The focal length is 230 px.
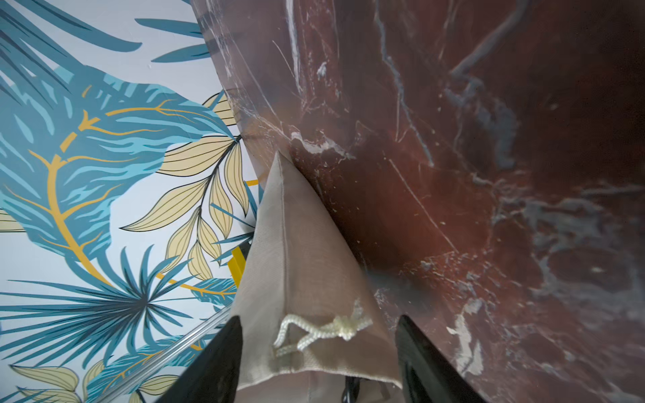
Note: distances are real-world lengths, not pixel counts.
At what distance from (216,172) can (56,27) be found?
335 millimetres

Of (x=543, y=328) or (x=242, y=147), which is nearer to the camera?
(x=543, y=328)

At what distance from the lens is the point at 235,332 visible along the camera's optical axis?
87 millimetres

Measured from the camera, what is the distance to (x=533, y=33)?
0.06 m

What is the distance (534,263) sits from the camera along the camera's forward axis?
9.1 centimetres

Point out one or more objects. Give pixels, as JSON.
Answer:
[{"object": "white drawstring knot", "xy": [345, 327]}]

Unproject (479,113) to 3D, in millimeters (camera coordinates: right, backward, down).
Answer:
(59, -82, -29)

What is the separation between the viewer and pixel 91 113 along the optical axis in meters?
0.40

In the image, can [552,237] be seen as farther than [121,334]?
No

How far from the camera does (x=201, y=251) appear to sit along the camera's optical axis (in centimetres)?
72.1

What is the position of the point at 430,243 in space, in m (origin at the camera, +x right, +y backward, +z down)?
(0.070, -0.139, 0.026)

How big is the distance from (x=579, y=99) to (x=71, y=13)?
0.55 meters

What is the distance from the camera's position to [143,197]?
1.732 feet

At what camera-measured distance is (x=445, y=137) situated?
98 mm

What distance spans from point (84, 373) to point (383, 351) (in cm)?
108.5

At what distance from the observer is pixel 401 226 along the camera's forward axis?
0.514 ft

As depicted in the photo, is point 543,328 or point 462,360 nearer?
point 543,328

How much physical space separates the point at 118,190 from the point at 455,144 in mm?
629
